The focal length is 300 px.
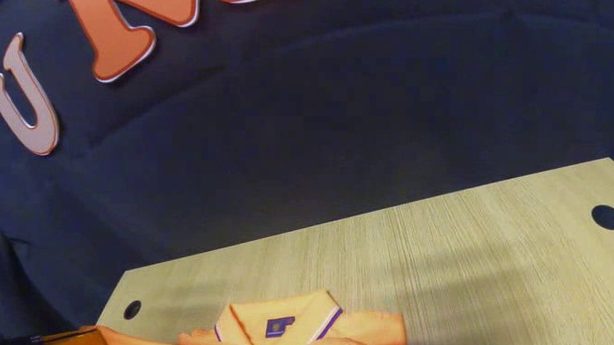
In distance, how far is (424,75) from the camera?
303mm

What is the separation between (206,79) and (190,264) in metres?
0.403

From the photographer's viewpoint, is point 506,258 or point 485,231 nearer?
point 506,258

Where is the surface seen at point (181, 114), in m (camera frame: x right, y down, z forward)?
(-0.165, -0.095, 0.361)

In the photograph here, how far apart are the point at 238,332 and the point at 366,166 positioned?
304mm

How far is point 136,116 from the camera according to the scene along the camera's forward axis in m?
0.363

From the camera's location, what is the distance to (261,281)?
0.402 m

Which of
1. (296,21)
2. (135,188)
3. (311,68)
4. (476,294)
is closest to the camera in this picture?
(476,294)

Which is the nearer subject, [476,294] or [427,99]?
[476,294]

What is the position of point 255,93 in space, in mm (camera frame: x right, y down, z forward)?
(-62, -110, 340)

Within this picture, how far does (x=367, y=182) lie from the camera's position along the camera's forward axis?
414mm

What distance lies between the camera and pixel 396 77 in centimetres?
31.0

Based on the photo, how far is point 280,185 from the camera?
43.2 cm

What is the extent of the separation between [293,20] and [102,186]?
0.464m

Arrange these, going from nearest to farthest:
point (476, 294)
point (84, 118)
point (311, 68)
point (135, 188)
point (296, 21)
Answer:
1. point (476, 294)
2. point (296, 21)
3. point (311, 68)
4. point (84, 118)
5. point (135, 188)

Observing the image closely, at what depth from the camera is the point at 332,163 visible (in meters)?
0.399

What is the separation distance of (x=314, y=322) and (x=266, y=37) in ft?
1.202

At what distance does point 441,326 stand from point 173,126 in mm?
429

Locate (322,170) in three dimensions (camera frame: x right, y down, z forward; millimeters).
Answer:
(21, -4, 407)

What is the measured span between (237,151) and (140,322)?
0.391 metres

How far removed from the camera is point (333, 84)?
0.325m

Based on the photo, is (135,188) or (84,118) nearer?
(84,118)

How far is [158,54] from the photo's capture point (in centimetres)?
30.3
